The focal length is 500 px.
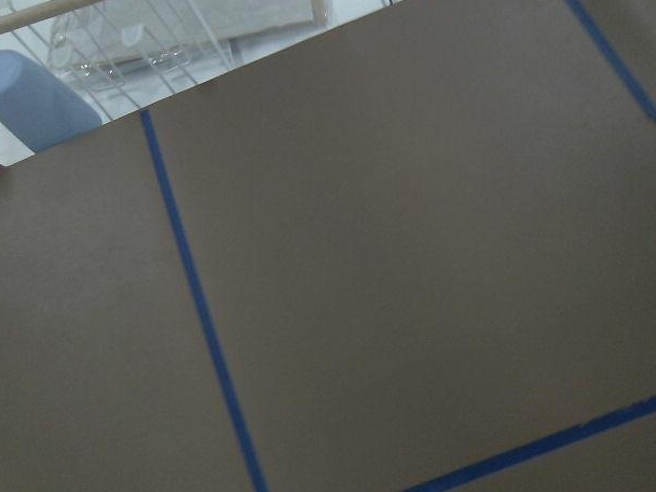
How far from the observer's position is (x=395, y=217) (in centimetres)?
41.4

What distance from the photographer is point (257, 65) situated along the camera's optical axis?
0.481m

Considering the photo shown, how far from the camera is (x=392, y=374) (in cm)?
37.9

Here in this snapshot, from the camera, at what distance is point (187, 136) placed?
472 millimetres

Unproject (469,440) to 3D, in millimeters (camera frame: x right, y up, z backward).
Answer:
(102, -140, -357)

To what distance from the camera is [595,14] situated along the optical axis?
43.5cm

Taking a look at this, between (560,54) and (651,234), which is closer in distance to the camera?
(651,234)

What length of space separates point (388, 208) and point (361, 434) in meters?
0.179

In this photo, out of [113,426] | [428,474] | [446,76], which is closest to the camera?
[428,474]

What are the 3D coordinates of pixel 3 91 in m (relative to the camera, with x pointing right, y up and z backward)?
(-0.294, 0.140, -0.456)

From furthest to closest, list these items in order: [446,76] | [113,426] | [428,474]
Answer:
[446,76] > [113,426] > [428,474]

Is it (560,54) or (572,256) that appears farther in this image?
(560,54)

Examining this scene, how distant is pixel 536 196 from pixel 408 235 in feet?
0.346

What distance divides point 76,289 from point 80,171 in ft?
0.383

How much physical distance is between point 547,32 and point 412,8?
0.401 feet

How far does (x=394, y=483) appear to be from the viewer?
1.175 ft

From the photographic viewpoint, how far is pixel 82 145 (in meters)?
0.491

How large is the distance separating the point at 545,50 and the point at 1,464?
1.897ft

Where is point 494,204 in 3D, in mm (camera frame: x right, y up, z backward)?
(134, 33, -402)

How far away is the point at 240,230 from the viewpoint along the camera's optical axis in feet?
1.430

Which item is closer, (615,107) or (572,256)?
(572,256)

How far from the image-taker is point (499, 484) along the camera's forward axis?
34.6 cm

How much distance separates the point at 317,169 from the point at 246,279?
11.3 cm
